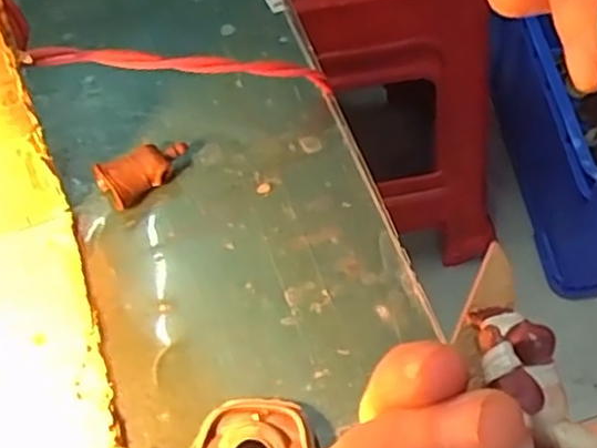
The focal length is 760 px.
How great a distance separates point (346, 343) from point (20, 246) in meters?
0.17

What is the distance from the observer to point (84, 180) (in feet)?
1.39

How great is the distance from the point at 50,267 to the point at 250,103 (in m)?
0.15

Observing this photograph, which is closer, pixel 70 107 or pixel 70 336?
pixel 70 336

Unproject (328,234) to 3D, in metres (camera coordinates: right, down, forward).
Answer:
(0.015, 0.005, 0.388)

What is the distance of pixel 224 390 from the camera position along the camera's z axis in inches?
13.44

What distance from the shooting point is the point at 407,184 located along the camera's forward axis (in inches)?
41.39

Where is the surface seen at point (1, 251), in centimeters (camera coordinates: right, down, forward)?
(-14.5, 1.4, 38.4)

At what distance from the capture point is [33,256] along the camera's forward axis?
1.250 feet

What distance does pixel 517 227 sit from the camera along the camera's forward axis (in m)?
1.17

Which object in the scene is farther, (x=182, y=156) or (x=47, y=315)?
(x=182, y=156)

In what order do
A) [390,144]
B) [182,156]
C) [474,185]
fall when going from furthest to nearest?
[390,144] → [474,185] → [182,156]

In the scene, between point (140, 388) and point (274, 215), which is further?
point (274, 215)

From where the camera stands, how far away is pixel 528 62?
1106 mm

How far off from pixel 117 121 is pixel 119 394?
16.9 cm

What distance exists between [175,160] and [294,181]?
0.213 ft

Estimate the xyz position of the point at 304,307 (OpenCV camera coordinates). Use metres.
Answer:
(0.003, 0.040, 0.364)

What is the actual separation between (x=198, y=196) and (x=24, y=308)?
10.3 centimetres

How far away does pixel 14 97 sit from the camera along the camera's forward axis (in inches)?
13.20

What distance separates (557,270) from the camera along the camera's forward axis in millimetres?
1158

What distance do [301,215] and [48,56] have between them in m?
0.14

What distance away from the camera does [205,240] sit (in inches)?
15.36

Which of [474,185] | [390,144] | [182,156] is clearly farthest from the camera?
[390,144]
